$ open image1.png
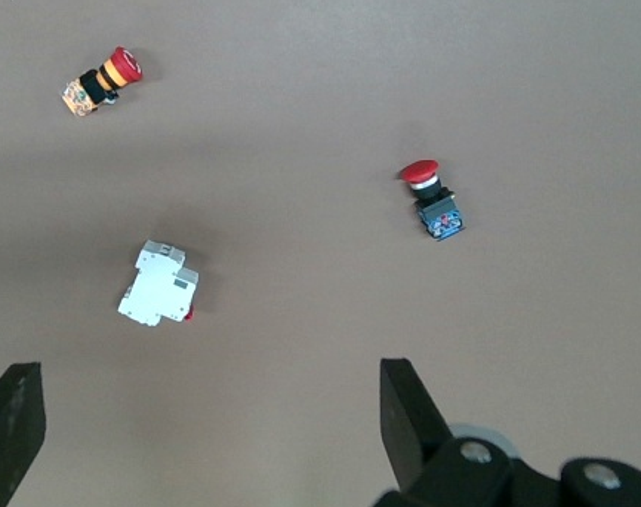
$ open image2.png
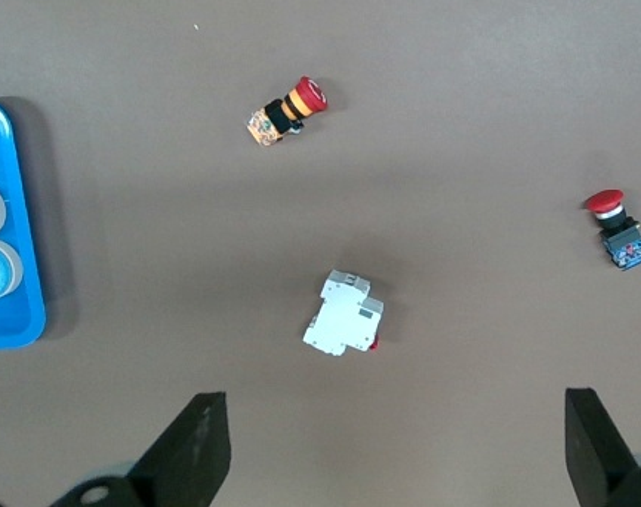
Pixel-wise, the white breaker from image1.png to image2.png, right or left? Right
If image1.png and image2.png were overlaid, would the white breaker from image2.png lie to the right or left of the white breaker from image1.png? Right
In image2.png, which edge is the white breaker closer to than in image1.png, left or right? Right
